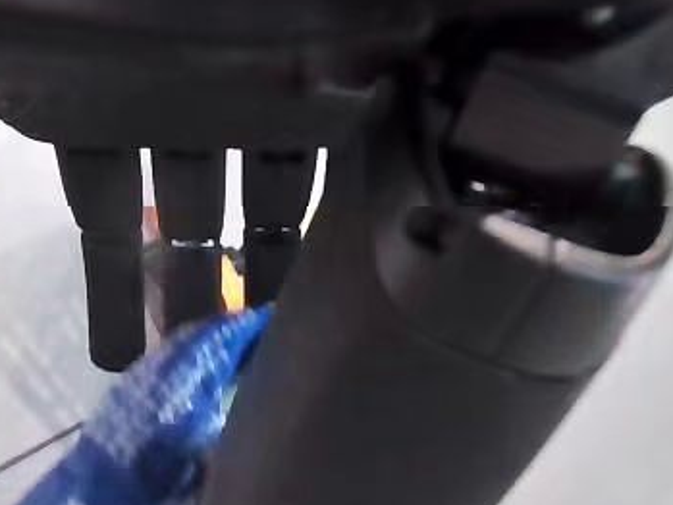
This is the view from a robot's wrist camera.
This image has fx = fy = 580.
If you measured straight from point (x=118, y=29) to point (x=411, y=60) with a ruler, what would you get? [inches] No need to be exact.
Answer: 1 in
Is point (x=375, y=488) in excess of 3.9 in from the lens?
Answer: no
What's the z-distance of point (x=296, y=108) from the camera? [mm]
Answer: 71 mm
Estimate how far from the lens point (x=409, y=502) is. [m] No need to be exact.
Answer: 0.06 m
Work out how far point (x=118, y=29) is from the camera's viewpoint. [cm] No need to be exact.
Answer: 5 cm
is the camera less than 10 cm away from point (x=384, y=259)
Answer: yes
